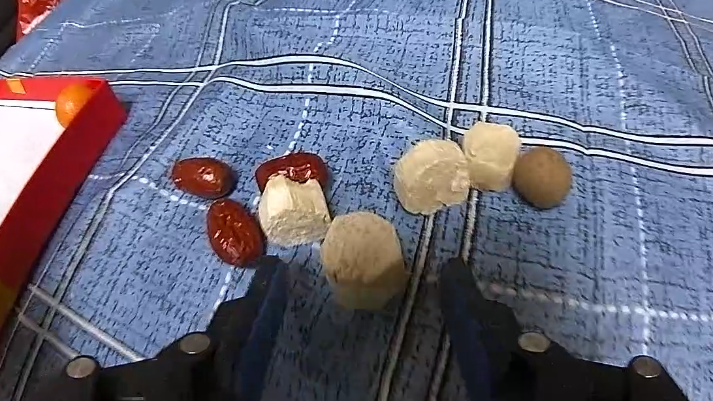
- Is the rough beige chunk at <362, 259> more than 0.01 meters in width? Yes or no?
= yes
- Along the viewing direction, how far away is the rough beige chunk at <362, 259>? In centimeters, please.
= 12.1
